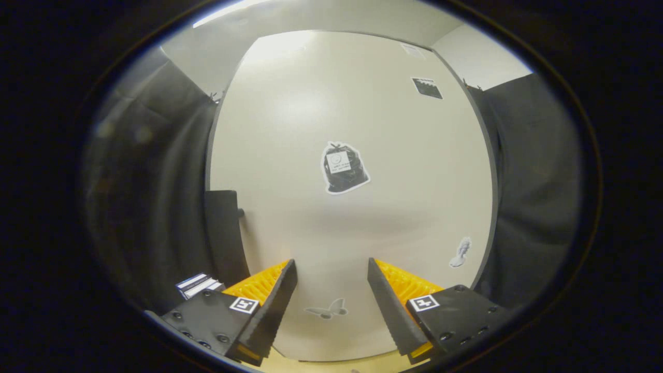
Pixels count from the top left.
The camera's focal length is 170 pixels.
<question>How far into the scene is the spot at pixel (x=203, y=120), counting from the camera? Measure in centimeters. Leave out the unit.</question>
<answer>59.1</answer>
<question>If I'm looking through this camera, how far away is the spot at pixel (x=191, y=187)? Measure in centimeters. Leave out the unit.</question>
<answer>55.4</answer>
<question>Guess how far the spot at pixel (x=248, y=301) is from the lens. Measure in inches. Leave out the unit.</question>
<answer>2.6</answer>
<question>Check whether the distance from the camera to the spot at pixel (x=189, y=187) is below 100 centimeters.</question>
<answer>yes</answer>
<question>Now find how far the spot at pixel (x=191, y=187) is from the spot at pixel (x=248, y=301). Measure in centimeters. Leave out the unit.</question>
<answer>77.5</answer>
